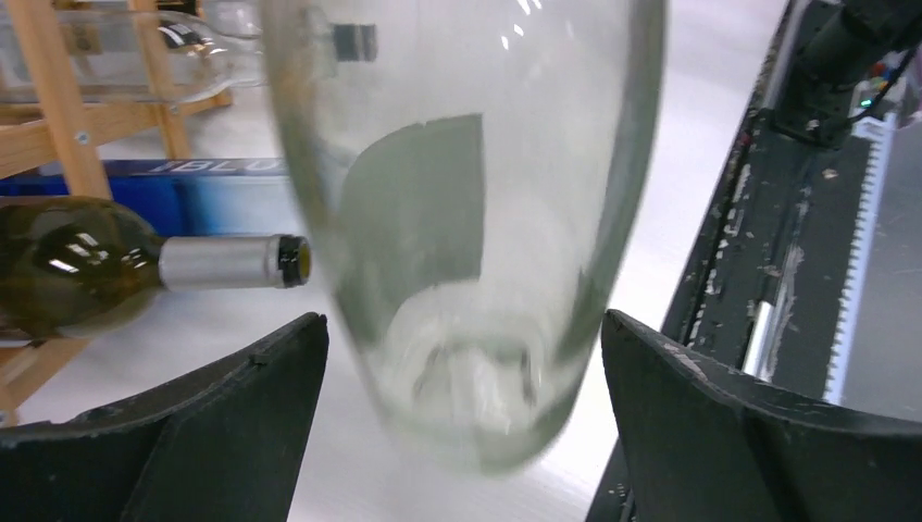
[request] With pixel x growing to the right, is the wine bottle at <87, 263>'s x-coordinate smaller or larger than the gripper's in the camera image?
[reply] smaller
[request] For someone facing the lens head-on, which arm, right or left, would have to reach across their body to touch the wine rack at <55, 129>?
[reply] left
